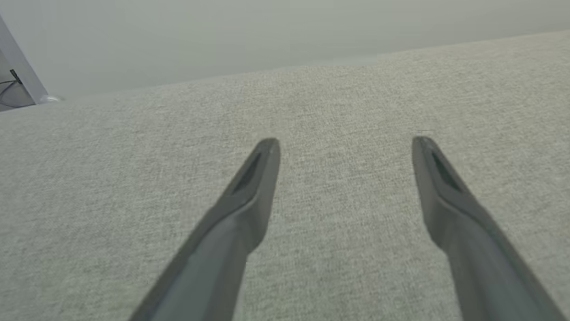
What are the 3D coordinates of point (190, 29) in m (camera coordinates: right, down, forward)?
(-0.127, -0.176, 0.451)

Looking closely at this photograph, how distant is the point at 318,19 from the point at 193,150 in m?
0.326

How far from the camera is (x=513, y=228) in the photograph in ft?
0.391

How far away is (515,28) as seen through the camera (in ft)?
1.430

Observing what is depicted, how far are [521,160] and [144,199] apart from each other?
17.6cm

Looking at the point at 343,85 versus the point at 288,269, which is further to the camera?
the point at 343,85

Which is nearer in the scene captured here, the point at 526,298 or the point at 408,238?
the point at 526,298

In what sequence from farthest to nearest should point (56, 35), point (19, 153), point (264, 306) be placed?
point (56, 35) > point (19, 153) > point (264, 306)

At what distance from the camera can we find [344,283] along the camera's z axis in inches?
4.62

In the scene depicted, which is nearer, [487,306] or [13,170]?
[487,306]

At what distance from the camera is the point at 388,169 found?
152mm

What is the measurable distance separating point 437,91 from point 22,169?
246 millimetres

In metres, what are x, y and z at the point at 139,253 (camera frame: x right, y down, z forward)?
(-0.056, 0.036, 0.141)

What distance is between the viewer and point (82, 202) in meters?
0.169

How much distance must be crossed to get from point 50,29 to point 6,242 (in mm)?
405

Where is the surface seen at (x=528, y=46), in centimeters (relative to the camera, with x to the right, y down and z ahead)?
(19.9, -9.3, 23.9)

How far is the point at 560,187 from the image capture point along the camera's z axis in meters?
0.128

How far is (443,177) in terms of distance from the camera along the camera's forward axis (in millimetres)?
85

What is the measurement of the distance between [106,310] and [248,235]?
2.95 inches

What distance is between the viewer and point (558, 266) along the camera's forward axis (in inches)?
4.18

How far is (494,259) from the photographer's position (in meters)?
0.065

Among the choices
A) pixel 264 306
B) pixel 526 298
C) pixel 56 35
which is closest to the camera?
pixel 526 298

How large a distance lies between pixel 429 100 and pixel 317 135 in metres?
0.076
